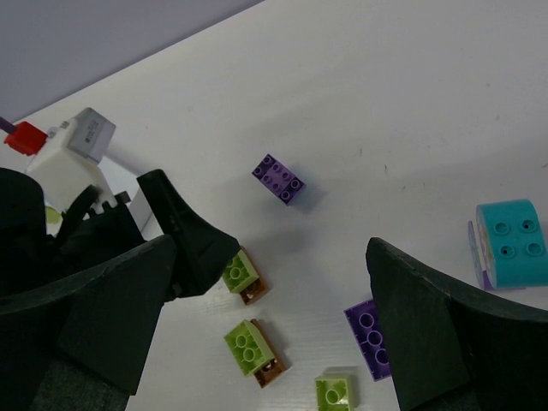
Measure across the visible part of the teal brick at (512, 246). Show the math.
Physical span ≈ 6.1 cm
Endpoints: (507, 201), (518, 286)
Span in the image = √((518 − 507)² + (286 − 201)²) = 86 px
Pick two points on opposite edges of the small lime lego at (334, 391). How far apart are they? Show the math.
Physical span ≈ 3.5 cm
Endpoints: (316, 391), (353, 391)
Span in the image = 353 − 316 = 37 px
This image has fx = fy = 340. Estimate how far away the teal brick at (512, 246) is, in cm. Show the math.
Depth = focal length × physical span ÷ span in the image = 340 × 6.1 ÷ 86 = 24.1 cm
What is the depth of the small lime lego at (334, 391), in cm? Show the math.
Depth = focal length × physical span ÷ span in the image = 340 × 3.5 ÷ 37 = 32.2 cm
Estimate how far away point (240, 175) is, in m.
0.443
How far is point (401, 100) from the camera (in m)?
0.386
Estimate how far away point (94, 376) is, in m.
0.090
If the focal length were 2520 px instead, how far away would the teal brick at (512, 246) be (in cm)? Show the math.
Depth = focal length × physical span ÷ span in the image = 2520 × 6.1 ÷ 86 = 178.7 cm
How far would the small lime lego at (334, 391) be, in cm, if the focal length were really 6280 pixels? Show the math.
Depth = focal length × physical span ÷ span in the image = 6280 × 3.5 ÷ 37 = 594.1 cm
